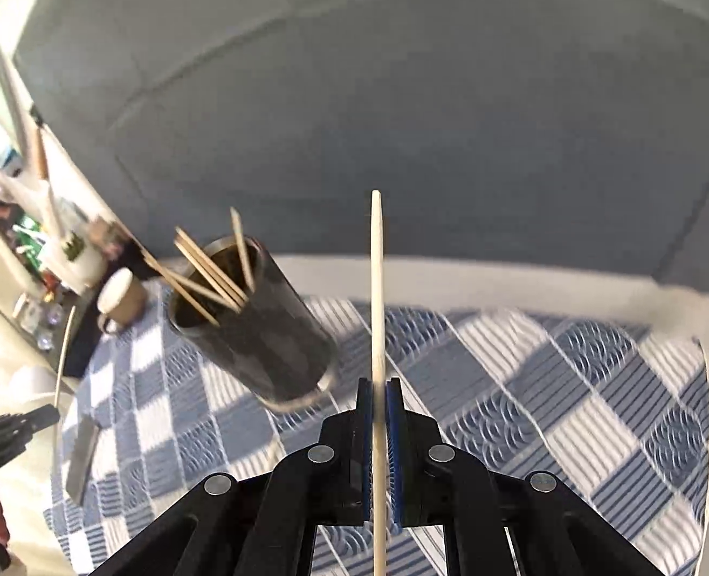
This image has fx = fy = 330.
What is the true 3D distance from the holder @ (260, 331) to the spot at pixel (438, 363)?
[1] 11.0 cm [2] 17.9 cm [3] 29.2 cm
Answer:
2
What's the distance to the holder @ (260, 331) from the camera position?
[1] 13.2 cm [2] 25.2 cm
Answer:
2
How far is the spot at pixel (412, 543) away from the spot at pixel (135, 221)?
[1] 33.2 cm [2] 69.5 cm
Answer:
2
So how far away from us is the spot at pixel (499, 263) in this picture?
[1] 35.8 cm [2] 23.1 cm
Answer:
1
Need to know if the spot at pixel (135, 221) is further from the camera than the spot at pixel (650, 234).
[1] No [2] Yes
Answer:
2
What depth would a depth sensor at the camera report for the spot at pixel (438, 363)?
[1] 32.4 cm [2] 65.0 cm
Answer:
1
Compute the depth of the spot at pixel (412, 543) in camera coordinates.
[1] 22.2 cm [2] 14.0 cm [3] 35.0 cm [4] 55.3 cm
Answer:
1
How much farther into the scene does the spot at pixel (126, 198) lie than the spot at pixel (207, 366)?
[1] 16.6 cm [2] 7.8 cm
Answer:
2
